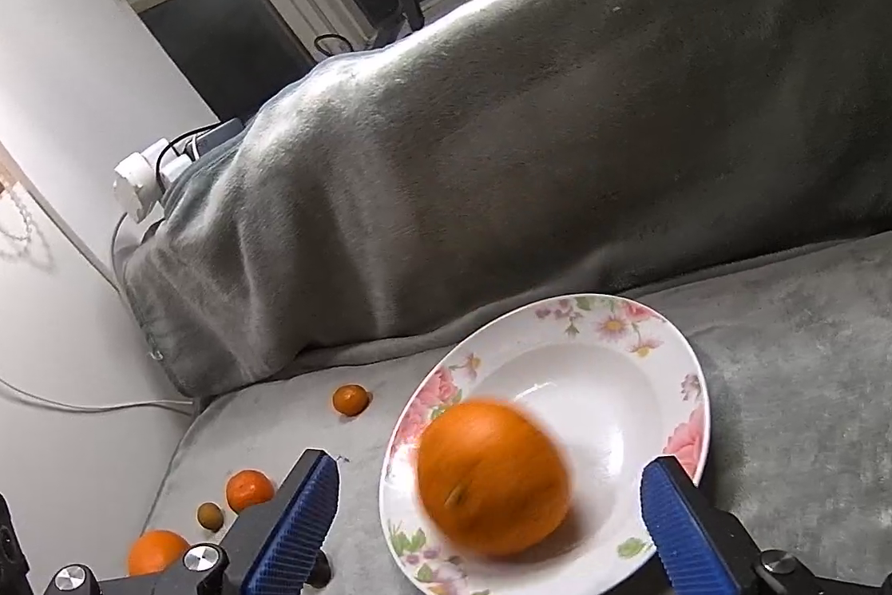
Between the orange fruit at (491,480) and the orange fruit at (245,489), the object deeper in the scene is the orange fruit at (245,489).
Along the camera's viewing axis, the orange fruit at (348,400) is 36.4 cm out.
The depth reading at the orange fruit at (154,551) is 31.8 cm.
